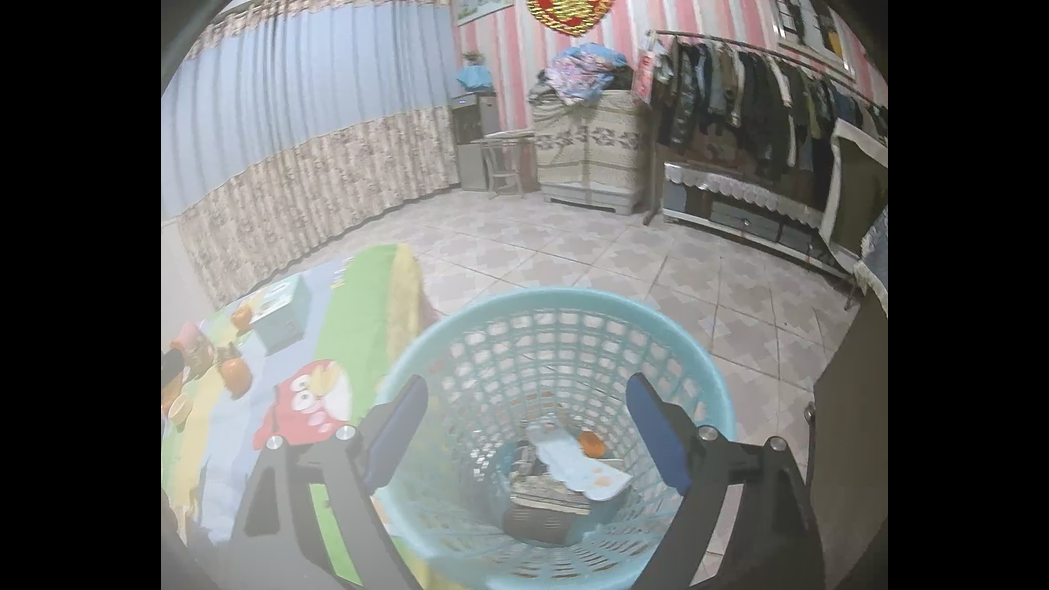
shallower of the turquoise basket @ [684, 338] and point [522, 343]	The turquoise basket @ [684, 338].
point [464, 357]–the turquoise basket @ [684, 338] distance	0.6 ft.
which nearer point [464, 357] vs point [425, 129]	Point [464, 357].
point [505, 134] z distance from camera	6.9 ft.
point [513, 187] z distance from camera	7.9 ft.
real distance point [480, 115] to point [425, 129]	1.9 ft.
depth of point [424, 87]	6.7 ft.
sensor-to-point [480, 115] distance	7.2 ft.
